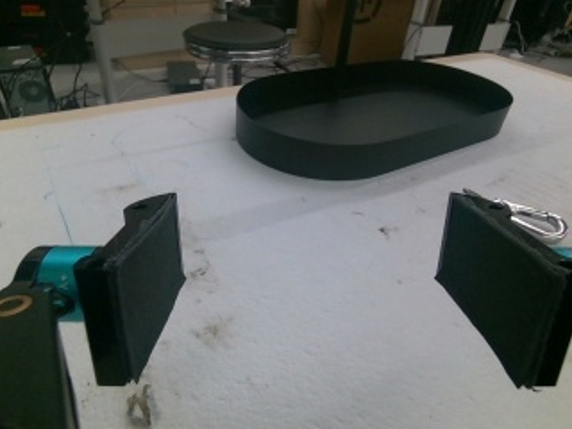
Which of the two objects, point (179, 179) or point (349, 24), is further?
point (349, 24)

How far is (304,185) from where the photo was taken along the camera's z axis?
286mm

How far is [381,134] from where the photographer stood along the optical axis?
0.364 m

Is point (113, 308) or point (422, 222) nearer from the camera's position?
point (113, 308)

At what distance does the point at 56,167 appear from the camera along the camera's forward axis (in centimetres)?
28.0

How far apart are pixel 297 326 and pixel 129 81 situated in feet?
7.595

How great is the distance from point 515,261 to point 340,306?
4.94 inches

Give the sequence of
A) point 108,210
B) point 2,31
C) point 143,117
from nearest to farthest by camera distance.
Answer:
1. point 108,210
2. point 143,117
3. point 2,31

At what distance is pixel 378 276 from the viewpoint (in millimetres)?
217

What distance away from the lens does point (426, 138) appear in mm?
314

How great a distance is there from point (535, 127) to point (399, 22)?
2.405m

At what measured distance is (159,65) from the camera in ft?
7.842

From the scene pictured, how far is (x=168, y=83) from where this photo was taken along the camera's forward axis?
2.130 m

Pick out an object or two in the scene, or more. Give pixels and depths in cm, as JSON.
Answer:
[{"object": "clip", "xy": [535, 218], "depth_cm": 27.4}]

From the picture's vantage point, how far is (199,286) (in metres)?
0.200

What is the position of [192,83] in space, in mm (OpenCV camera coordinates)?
(-526, -735, 2155)

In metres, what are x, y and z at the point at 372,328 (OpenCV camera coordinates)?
(0.042, 0.055, 0.189)

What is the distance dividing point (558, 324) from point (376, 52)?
2837 millimetres
